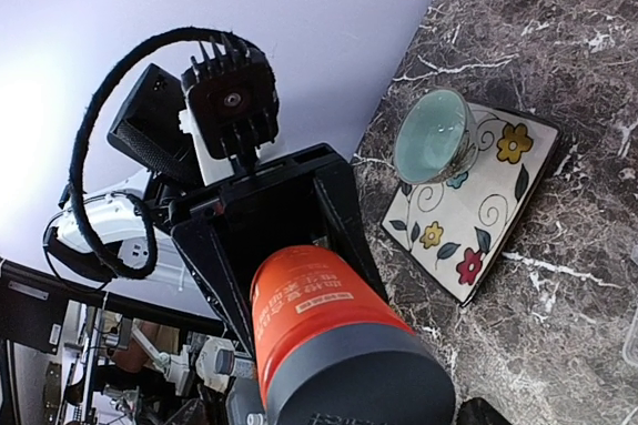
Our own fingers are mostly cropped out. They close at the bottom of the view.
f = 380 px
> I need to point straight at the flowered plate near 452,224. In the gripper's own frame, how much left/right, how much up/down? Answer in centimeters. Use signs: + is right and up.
[13.4, -9.3]
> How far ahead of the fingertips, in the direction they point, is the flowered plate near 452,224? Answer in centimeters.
32.7
